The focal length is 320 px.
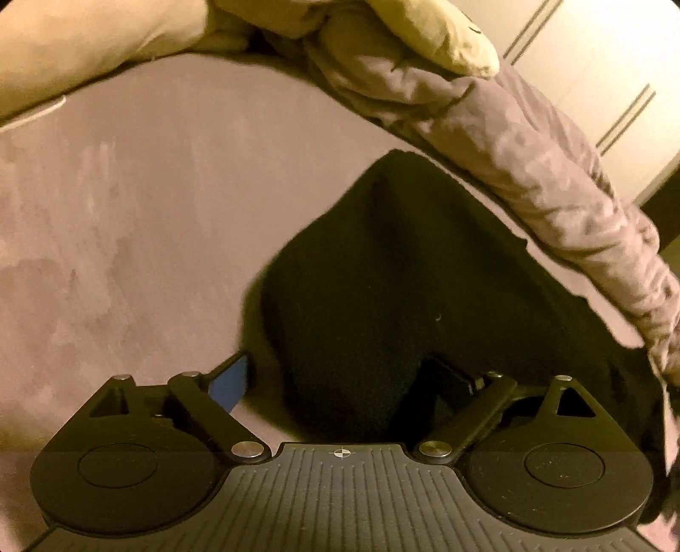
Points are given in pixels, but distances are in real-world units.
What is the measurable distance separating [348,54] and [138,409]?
1.507 feet

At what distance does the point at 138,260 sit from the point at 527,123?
54.4cm

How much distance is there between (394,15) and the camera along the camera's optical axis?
0.985 ft

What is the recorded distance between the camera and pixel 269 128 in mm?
284

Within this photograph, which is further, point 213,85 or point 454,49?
point 454,49

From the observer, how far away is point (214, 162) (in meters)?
0.223

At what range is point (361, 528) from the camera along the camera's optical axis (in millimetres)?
41

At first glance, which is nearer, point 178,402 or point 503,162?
point 178,402

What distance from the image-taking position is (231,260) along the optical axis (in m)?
0.183

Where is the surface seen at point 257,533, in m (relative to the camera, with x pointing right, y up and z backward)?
(-0.014, -0.041, -0.038)

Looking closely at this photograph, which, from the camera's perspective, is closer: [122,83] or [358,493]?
[358,493]

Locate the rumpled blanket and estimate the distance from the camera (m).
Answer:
[531, 161], 0.387 m

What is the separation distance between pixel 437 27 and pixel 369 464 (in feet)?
1.517

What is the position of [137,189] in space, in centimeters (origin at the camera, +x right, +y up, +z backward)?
(-13.8, 6.2, -17.7)

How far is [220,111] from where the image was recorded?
267mm

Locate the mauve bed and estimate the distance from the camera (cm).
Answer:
(127,204), 16.8 cm

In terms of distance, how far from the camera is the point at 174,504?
0.041 meters

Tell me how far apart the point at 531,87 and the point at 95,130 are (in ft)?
2.825

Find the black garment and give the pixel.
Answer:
(404,297)

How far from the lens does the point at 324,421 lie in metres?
0.135
